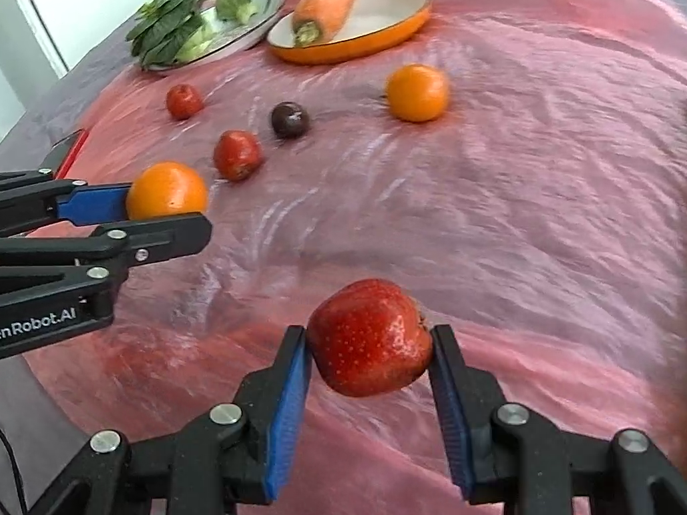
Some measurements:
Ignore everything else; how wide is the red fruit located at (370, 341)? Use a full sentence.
To grasp the red fruit located at (370, 341), the gripper must open about 31 millimeters.
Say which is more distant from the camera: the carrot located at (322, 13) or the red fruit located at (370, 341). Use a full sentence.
Of the carrot located at (322, 13) and the red fruit located at (370, 341), the more remote from the camera is the carrot.
